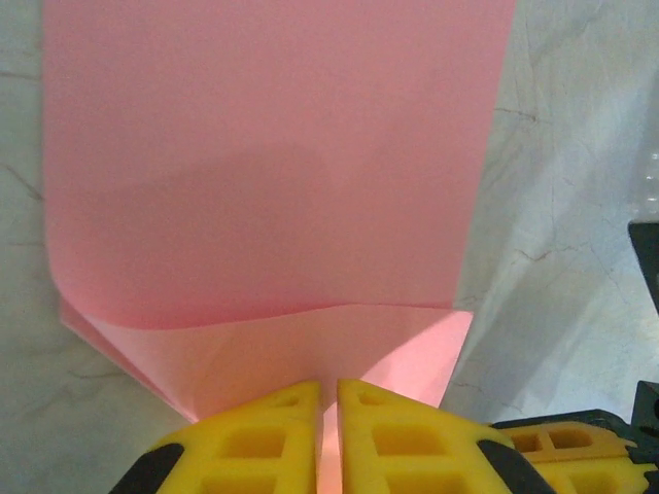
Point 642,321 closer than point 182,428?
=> No
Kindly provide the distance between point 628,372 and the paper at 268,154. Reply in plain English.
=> That's roughly 30.8 centimeters.
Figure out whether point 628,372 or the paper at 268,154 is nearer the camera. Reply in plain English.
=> The paper at 268,154.
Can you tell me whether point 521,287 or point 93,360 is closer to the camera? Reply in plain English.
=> Point 93,360, I think.
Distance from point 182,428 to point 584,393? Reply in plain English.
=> ~23.0 centimeters
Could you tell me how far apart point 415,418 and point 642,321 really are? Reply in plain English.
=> ~28.1 centimeters
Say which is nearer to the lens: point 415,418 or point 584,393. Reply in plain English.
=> Point 415,418 is nearer.
